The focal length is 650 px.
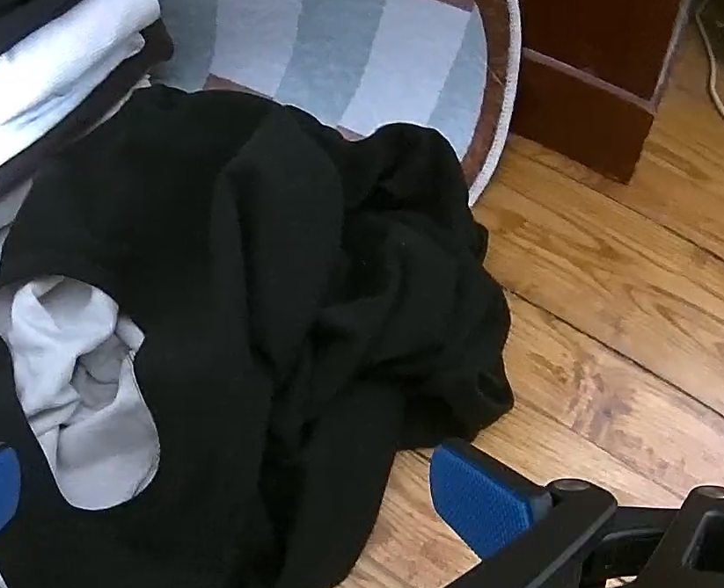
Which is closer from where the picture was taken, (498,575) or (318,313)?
(498,575)

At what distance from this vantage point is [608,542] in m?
0.086

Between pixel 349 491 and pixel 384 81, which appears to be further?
pixel 384 81

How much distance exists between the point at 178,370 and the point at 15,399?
0.336ft

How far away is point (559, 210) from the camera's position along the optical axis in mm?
507

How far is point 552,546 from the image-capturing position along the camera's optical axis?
7.7 cm

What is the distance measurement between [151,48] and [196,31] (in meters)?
0.059

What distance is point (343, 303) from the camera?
365 mm

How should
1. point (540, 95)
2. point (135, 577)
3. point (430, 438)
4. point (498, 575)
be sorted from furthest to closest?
point (540, 95)
point (430, 438)
point (135, 577)
point (498, 575)

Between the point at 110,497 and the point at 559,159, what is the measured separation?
0.440 meters

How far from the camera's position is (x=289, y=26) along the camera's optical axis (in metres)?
0.506

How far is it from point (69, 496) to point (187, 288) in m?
0.139

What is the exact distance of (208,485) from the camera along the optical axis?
0.318m

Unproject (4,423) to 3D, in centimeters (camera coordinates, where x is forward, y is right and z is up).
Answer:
(32.3, -19.9, -7.6)

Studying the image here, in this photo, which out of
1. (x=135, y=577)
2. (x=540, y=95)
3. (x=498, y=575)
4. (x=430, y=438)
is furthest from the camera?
(x=540, y=95)

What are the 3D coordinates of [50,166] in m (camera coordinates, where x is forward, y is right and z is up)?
(0.389, -0.203, 0.086)

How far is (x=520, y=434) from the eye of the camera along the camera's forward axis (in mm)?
396

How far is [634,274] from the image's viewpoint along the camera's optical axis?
18.66 inches

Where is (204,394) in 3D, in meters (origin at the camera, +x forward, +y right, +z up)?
(0.321, -0.079, -0.051)

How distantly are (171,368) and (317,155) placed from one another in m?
0.153

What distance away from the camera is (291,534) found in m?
0.329

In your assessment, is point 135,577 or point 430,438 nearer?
point 135,577

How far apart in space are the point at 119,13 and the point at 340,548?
382mm
